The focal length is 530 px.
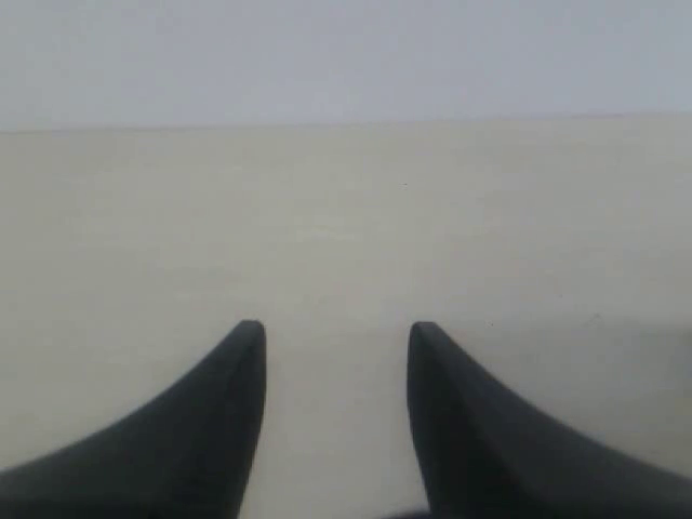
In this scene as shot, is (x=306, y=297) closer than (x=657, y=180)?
Yes

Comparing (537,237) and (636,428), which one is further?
(537,237)

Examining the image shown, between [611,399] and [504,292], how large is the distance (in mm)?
109

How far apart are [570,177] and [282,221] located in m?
0.304

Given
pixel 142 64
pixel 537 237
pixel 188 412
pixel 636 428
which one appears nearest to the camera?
pixel 188 412

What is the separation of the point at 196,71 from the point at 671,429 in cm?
56.8

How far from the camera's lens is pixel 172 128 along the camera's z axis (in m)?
0.674

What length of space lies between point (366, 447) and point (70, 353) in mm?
214

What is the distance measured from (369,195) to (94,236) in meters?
0.261

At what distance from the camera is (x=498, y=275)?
0.429 metres

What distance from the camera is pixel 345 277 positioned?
1.412 feet

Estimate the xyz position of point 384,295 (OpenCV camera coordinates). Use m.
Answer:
(0.031, 0.047, 0.410)

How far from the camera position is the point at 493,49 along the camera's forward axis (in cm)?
62.9

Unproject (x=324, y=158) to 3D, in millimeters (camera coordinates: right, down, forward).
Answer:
(-22, -89, 611)

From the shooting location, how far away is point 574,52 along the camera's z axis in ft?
2.093

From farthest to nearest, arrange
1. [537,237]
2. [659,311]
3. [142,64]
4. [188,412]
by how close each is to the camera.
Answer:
[142,64]
[537,237]
[659,311]
[188,412]

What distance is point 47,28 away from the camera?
1.916 ft

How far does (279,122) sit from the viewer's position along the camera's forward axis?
2.220ft

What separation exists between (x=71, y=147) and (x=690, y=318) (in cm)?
65.3

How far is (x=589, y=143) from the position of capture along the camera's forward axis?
63.0 centimetres

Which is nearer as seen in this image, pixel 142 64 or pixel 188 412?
pixel 188 412

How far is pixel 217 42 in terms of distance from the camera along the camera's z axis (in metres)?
0.604

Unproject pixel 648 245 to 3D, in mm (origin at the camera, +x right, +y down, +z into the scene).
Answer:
(259, 9, 457)
